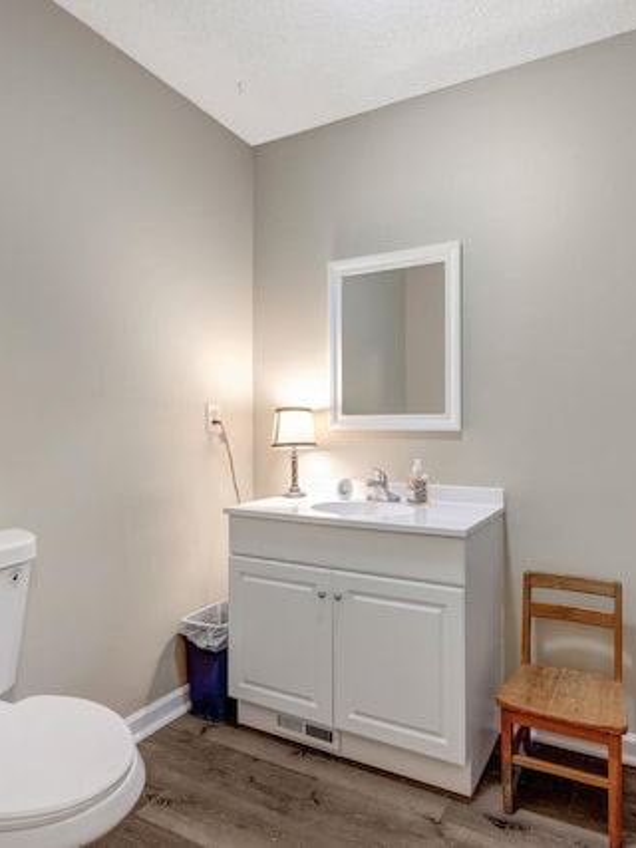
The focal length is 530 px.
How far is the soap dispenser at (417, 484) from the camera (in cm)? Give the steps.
Opposite edges: (417, 458), (417, 505)
Physical span ≈ 18.4 cm
Span in the image = 505 - 458 = 47 px
Distance from the camera = focal length × physical span / span in the image = 530 × 18.4 / 47 = 207.5 cm
